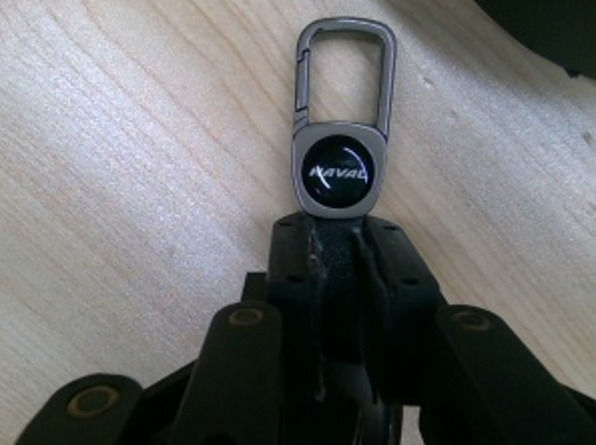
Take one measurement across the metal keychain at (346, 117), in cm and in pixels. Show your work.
Physical size ≈ 2.1 cm
Opposite edges: (296, 115), (388, 120)
Size in the image = √((388 - 296)² + (120 - 115)²) = 92 px
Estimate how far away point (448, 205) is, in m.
0.105
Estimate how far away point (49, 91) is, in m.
0.101
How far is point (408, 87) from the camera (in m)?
0.099
